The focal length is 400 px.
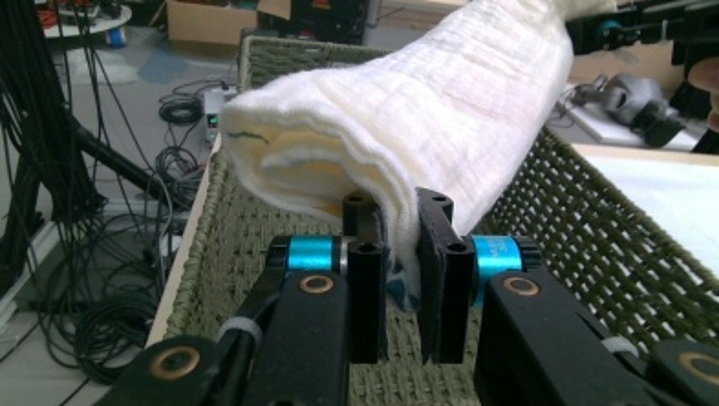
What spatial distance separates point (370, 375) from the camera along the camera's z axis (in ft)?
0.849

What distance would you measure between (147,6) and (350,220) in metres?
3.183

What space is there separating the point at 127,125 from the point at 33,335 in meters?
1.053

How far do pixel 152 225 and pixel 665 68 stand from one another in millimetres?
3367

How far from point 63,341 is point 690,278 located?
1.168 metres

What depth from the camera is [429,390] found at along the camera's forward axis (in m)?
0.257

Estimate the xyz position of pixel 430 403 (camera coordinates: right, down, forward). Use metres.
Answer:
(0.045, 0.127, 0.251)

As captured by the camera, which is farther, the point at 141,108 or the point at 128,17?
the point at 128,17

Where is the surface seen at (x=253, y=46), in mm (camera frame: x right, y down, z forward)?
(-109, -161, 406)

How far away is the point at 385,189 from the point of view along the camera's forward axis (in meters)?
0.105

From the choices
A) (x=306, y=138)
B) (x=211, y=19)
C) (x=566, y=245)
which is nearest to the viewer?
(x=306, y=138)

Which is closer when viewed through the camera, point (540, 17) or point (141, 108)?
point (540, 17)

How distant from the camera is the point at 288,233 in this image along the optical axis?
1.159 feet

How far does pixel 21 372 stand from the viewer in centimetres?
86.1

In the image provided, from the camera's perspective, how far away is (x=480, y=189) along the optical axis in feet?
0.555

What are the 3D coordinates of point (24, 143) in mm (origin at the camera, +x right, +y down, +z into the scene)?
(-796, -141, 928)

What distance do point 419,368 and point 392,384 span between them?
0.024m

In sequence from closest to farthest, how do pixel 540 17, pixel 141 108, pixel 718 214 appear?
pixel 540 17, pixel 718 214, pixel 141 108

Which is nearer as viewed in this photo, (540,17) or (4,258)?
(540,17)

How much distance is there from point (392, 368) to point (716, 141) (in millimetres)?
1615

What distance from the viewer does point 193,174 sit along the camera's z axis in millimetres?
1443

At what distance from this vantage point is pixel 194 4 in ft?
7.283

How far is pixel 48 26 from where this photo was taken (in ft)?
6.806
